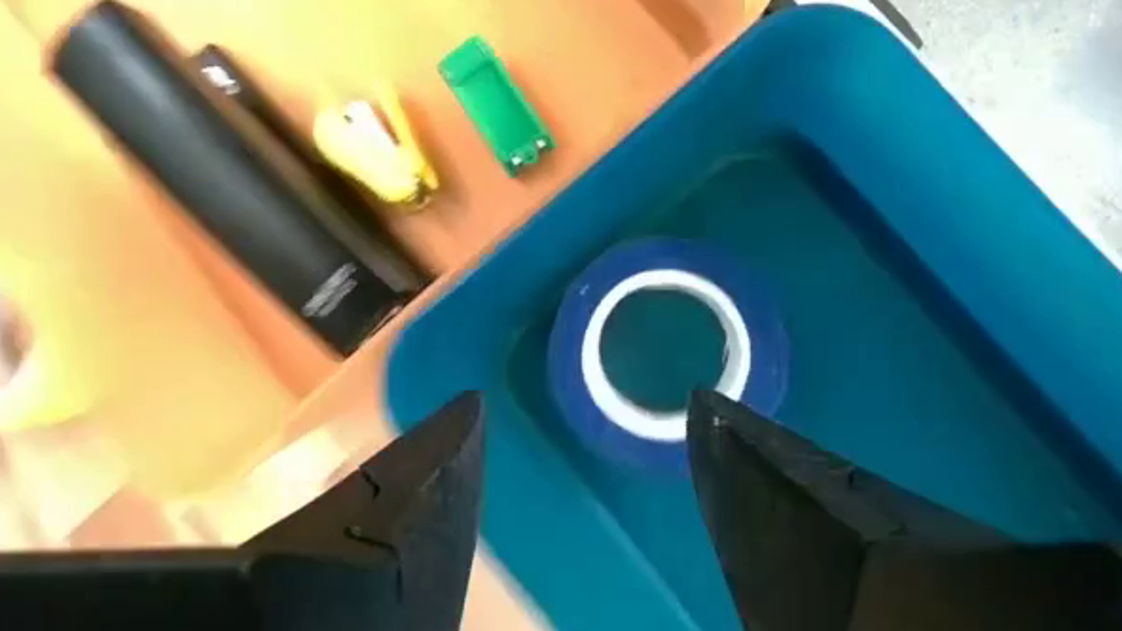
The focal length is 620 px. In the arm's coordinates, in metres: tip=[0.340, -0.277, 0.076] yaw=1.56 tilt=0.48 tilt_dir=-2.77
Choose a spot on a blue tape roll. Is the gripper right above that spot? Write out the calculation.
Blue tape roll: pixel (668, 355)
Going straight down, the gripper lands at: (613, 395)
Gap right in the image ~ 0.015 m
Gap up in the image ~ 0.011 m
Image right, in the arm's axes = (cos(yaw), sin(yaw)) = (cos(1.56), sin(1.56)) = (0.011, 1.000)
Image up, in the arm's axes = (-sin(yaw), cos(yaw)) = (-1.000, 0.011)
Move = gap right * image right + gap up * image up = 0.015 * (0.011, 1.000) + 0.011 * (-1.000, 0.011) = (-0.011, 0.015) m
Target = tip + move = (0.340, -0.277) + (-0.011, 0.015) = (0.329, -0.262) m
Distance to move = sqrt((-0.011)**2 + 0.015**2) = 0.019 m
Lined up (within 0.02 m)? 0.019 < 0.02, so yes
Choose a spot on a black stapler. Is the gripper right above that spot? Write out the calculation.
Black stapler: pixel (222, 175)
Going straight down, the gripper lands at: (613, 395)
Gap right in the image ~ -0.094 m
Gap up in the image ~ 0.055 m
Image right, in the arm's axes = (cos(yaw), sin(yaw)) = (cos(1.56), sin(1.56)) = (0.011, 1.000)
Image up, in the arm's axes = (-sin(yaw), cos(yaw)) = (-1.000, 0.011)
Move = gap right * image right + gap up * image up = -0.094 * (0.011, 1.000) + 0.055 * (-1.000, 0.011) = (-0.056, -0.093) m
Target = tip + move = (0.340, -0.277) + (-0.056, -0.093) = (0.284, -0.370) m
Distance to move = sqrt((-0.056)**2 + (-0.093)**2) = 0.109 m
Lined up (within 0.02 m)? 0.109 >= 0.02, so no
